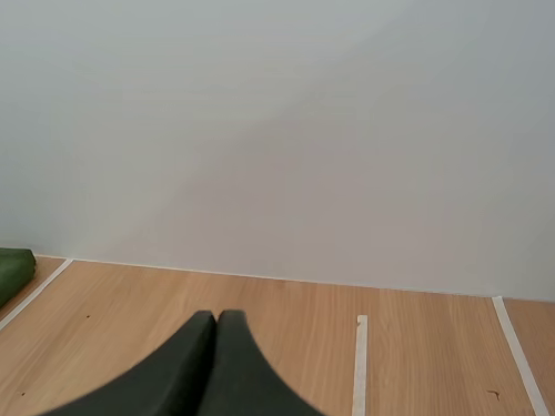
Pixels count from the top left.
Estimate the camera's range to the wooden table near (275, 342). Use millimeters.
488 mm.
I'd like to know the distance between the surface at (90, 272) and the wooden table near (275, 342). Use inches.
Around 12.3 in.
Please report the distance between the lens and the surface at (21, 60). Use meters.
0.518 m.
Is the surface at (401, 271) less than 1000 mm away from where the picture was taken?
Yes.
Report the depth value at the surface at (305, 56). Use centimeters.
45.4 cm from the camera.
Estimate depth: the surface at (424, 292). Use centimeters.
I'd say 55.8 cm.
